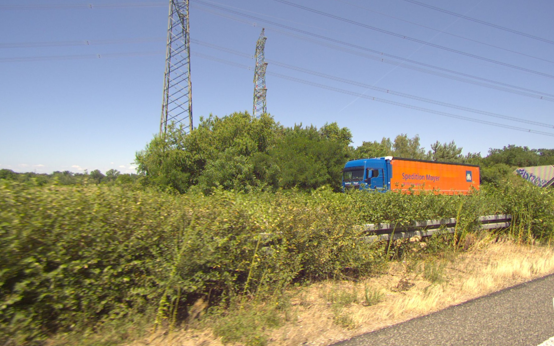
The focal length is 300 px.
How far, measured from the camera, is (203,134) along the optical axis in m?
30.1

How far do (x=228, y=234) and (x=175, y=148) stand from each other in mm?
25983

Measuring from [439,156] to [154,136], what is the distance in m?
42.4

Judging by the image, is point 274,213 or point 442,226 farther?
point 442,226

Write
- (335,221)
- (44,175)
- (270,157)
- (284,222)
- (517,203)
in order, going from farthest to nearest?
(270,157) → (517,203) → (335,221) → (284,222) → (44,175)

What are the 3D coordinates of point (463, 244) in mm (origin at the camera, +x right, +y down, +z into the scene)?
(3726, 1376, 6090)

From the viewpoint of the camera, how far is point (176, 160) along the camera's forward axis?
27519mm

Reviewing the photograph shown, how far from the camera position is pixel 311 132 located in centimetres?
4200

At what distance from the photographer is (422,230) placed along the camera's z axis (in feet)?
19.0

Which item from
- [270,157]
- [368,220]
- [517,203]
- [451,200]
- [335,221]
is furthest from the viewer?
[270,157]

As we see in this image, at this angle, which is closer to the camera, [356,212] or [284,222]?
[284,222]

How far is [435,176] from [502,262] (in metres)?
23.8

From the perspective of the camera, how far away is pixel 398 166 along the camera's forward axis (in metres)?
24.5

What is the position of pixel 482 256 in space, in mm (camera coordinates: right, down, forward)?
(4001, 1564, 5936)

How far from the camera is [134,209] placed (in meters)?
3.31

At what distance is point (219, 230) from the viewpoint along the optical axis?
3.08m

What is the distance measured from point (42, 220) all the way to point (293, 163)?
28.9 m

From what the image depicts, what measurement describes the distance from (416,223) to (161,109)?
139ft

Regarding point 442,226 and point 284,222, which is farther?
point 442,226

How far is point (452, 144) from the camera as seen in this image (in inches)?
1992

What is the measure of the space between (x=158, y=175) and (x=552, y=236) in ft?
81.0

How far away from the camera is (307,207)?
479cm

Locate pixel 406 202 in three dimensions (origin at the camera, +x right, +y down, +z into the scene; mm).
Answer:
(2492, 547, 5901)
